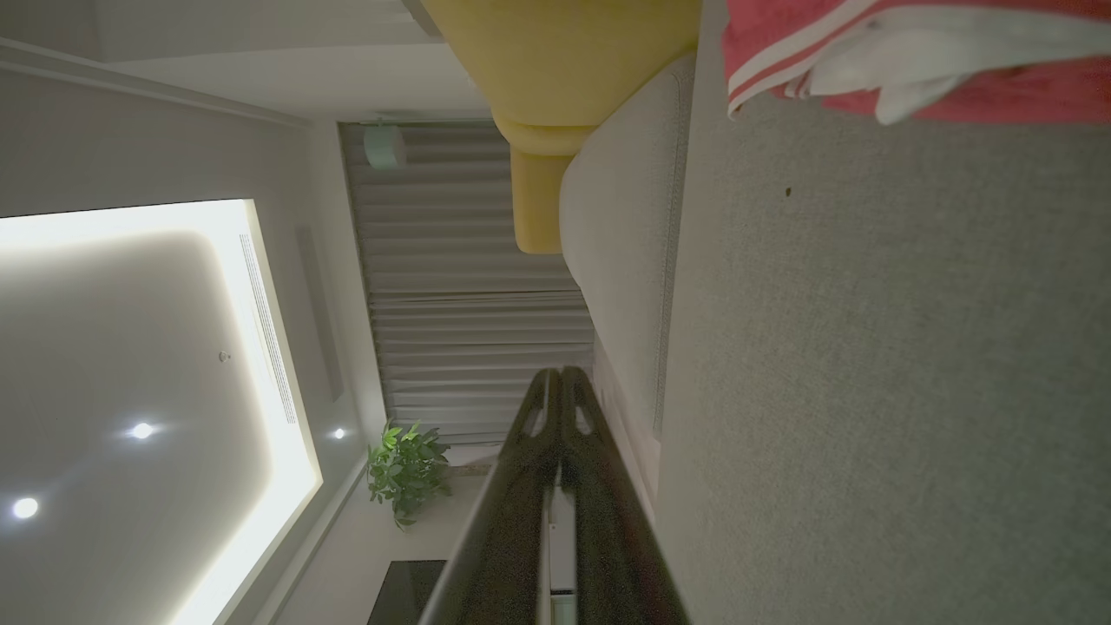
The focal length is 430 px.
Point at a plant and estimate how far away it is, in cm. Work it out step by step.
Location: (408, 470)
Endpoints: (404, 428), (411, 525)
Apparent span = √((411 - 404)² + (525 - 428)²) = 97 px
Real span ≈ 77.3 cm
Depth = focal length · real span / apparent span = 430 · 77.3 / 97 = 342.7 cm
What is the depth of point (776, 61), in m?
0.148
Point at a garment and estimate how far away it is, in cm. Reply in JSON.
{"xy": [911, 61], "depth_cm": 10.0}
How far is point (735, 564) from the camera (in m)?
0.254
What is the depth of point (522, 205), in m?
2.732
